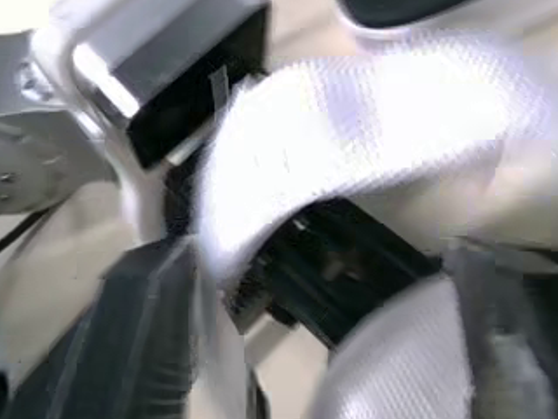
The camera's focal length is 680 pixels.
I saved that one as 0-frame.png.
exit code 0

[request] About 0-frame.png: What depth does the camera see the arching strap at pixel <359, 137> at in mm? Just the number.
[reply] 127
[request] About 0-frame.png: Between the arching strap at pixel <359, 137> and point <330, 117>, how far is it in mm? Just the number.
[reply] 9
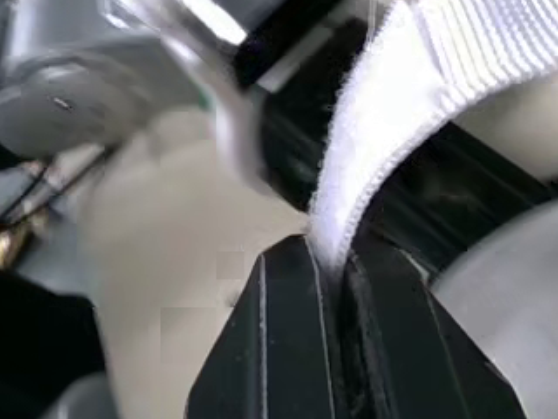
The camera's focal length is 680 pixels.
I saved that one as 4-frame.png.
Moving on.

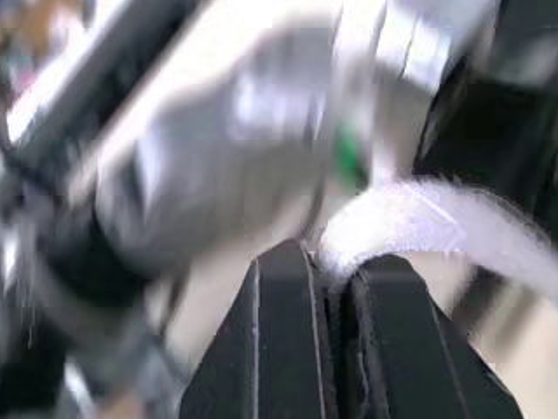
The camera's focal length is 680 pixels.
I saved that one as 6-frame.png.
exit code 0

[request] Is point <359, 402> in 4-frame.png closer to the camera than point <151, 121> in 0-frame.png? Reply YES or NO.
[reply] YES.
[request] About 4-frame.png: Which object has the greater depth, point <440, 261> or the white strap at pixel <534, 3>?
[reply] point <440, 261>
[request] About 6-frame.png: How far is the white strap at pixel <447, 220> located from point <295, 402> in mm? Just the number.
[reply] 34
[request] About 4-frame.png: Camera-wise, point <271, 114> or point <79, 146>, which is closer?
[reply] point <271, 114>
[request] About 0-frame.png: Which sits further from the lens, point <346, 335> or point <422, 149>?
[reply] point <346, 335>
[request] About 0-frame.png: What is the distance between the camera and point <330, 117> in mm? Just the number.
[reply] 133
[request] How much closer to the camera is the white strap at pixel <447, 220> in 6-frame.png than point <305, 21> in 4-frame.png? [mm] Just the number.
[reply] 59
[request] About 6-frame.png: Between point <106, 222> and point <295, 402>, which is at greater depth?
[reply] point <106, 222>
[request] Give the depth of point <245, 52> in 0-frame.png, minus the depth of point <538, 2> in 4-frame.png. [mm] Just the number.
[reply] 58
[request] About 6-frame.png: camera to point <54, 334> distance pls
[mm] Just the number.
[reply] 292
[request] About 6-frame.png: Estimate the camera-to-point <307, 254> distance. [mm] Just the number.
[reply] 84
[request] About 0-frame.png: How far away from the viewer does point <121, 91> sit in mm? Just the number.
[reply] 128
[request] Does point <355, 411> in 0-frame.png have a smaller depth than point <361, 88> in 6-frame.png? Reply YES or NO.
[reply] YES.
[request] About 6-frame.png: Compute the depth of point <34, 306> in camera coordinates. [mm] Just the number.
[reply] 288
